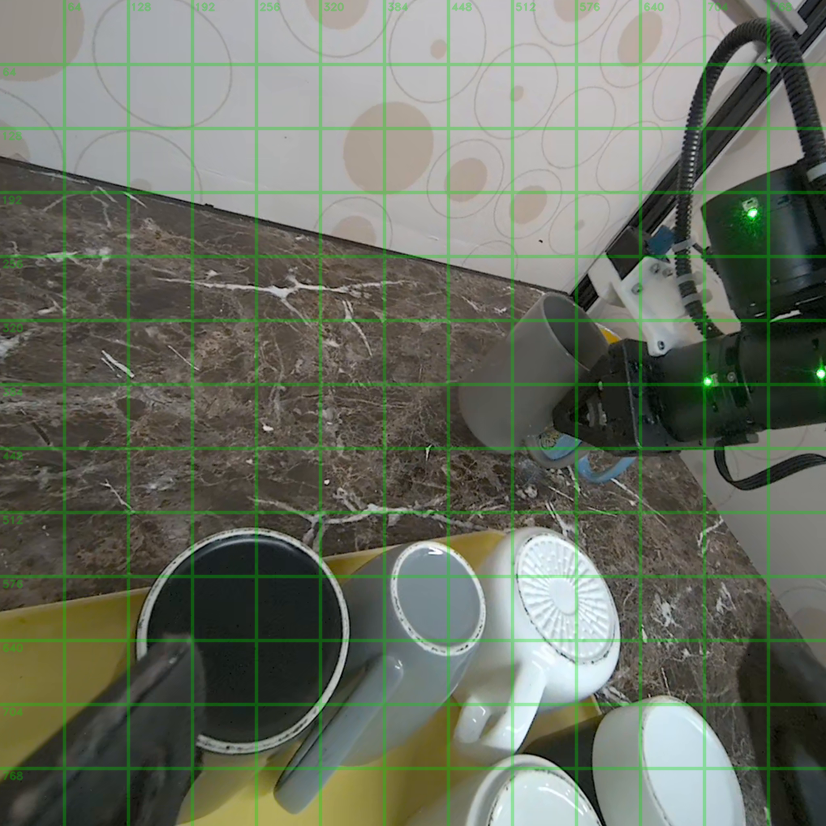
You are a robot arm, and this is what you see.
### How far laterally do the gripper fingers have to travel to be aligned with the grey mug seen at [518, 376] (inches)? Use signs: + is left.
-1.6

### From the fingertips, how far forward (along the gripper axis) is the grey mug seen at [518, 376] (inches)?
12.3

